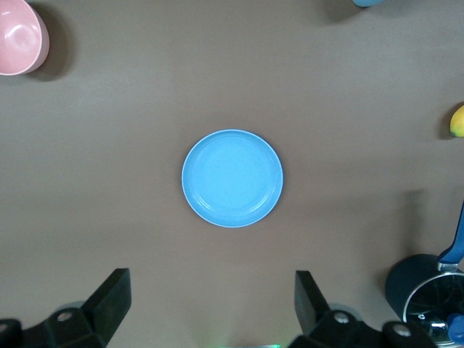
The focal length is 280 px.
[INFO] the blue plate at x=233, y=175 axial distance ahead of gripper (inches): 16.1
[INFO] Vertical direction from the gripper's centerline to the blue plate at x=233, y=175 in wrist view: up
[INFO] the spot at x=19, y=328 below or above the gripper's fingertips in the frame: below
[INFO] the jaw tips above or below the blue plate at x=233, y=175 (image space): below
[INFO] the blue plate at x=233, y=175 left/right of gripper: right
